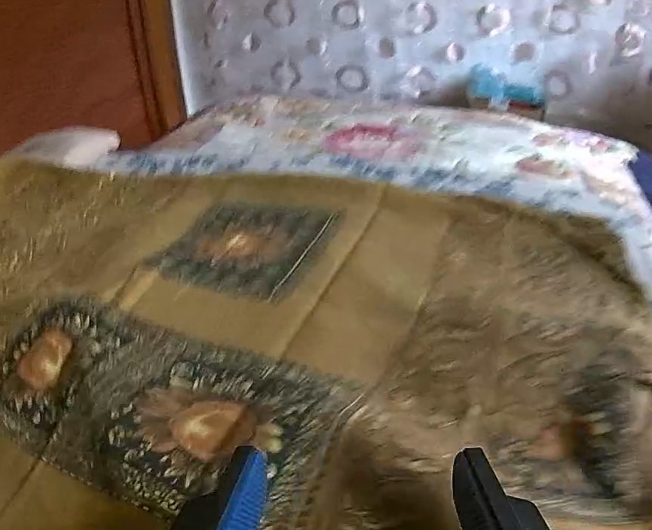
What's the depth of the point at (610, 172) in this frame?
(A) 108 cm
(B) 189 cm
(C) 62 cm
A

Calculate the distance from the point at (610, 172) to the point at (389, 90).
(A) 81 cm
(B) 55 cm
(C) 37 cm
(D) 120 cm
D

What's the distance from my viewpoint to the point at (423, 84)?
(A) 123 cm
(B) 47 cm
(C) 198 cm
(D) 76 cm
C

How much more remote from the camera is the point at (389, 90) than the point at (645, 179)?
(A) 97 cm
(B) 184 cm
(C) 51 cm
A

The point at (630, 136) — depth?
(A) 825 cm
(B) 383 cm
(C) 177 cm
C

